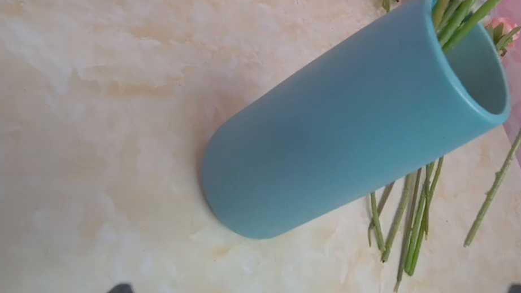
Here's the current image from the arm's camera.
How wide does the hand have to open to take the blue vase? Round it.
Around 8cm
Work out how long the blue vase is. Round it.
Around 22cm
